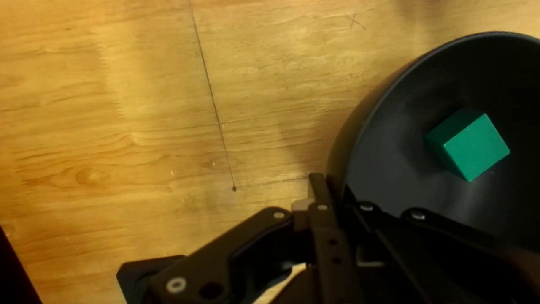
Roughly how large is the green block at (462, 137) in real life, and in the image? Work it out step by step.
Actual span ≈ 4.0 cm
Opposite edges: (448, 117), (486, 170)
Span in the image = sqrt((486 - 448)^2 + (170 - 117)^2) = 65 px
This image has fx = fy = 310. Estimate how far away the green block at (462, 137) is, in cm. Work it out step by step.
Depth = focal length * actual span / span in the image = 310 * 4.0 / 65 = 19.1 cm
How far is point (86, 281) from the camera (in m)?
0.303
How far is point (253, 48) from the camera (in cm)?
23.4
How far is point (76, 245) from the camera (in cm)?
28.8
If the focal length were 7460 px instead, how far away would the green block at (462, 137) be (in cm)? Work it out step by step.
Depth = focal length * actual span / span in the image = 7460 * 4.0 / 65 = 459.1 cm
